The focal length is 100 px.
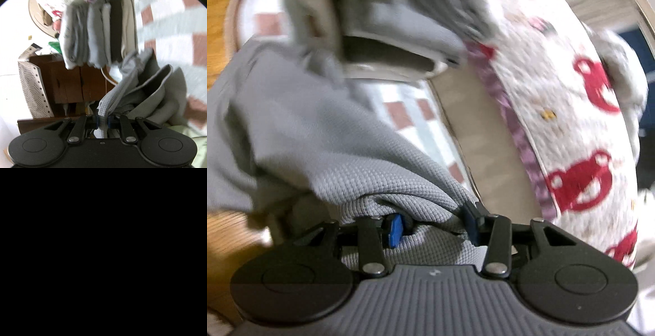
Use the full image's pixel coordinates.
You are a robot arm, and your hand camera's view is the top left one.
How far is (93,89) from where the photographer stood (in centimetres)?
74.0

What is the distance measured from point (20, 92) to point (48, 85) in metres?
0.246

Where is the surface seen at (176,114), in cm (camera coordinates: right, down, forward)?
(19.0, 6.7, 18.7)

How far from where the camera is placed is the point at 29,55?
470mm

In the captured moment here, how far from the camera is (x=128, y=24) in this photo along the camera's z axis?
332mm

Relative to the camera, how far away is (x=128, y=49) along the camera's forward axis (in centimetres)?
36.0

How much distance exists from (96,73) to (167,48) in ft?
1.808

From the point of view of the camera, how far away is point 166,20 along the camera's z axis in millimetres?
171

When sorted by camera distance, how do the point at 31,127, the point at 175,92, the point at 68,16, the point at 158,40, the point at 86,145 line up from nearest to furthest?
the point at 86,145 < the point at 175,92 < the point at 158,40 < the point at 68,16 < the point at 31,127

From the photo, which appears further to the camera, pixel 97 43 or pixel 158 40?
pixel 97 43

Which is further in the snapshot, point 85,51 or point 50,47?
point 50,47

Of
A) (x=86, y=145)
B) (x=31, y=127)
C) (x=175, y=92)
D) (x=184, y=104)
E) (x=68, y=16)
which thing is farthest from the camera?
(x=31, y=127)

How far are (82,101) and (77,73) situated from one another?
0.218 m

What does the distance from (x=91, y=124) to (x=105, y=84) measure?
0.658 meters

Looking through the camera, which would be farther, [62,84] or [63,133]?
[62,84]

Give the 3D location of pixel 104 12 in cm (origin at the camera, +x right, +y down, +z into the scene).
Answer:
(0.7, -30.4, 29.7)

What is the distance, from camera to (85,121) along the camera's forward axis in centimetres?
8.4

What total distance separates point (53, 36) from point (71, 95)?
814 millimetres

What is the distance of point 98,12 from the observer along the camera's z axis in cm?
28.8

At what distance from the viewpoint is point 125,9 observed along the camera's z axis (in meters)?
0.308

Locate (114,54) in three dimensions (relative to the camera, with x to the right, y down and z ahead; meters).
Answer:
(0.046, -0.139, 0.372)

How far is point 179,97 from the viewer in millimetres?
184

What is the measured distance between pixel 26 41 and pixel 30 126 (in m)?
1.068
